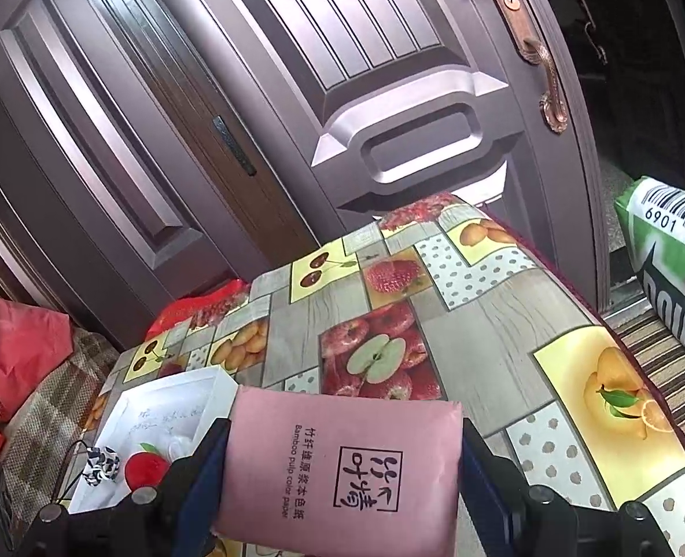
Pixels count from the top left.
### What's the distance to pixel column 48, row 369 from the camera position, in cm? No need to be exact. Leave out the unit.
60

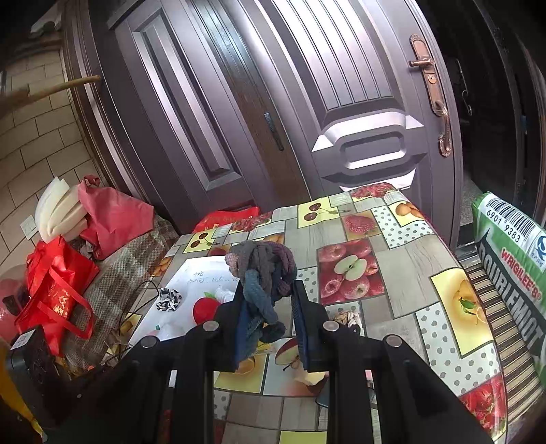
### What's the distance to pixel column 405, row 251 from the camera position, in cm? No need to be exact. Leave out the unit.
36

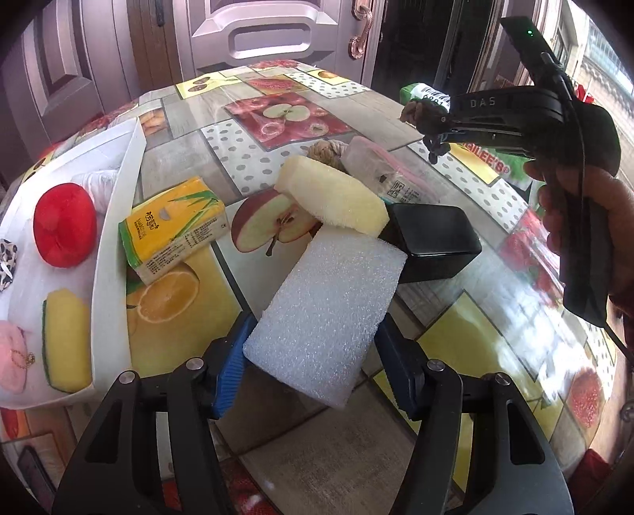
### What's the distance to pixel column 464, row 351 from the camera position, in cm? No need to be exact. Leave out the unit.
13

